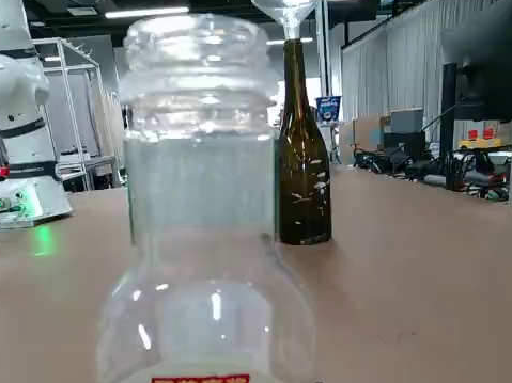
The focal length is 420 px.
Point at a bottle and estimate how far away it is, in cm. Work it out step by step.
Location: (305, 211)
Edges: (304, 78), (304, 244)
Size in the image = 244 - 78 = 166 px
Physical size ~ 24.4 cm
Depth = focal length * physical size / size in the image = 420 * 24.4 / 166 = 61.7 cm
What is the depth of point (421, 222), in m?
0.697
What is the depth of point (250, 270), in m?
0.108
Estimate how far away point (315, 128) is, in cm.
61.3
